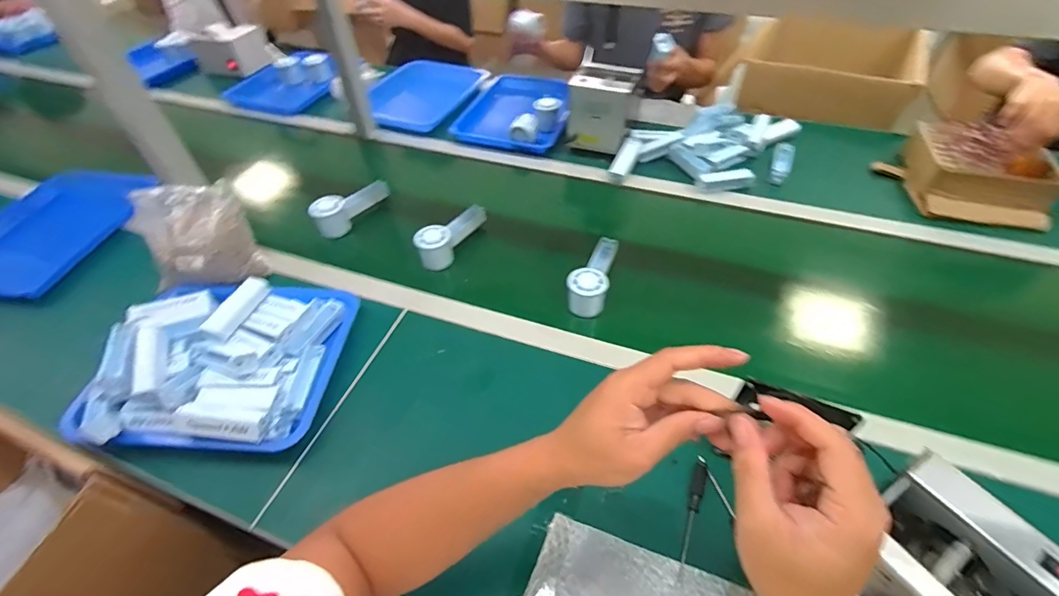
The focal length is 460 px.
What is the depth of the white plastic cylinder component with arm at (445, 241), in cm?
83.7
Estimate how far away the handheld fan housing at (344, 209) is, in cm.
89.5
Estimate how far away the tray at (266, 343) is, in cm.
65.2
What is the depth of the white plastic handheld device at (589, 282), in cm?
75.7
